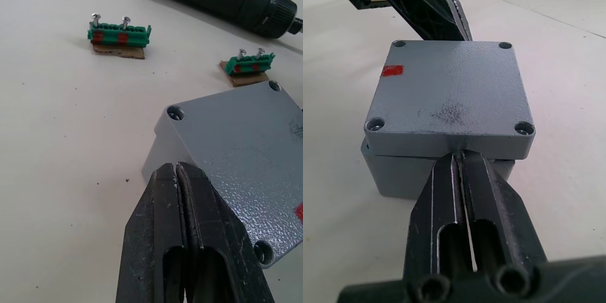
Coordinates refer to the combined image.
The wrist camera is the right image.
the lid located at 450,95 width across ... 6.7 cm.
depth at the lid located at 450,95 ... 10.9 cm.
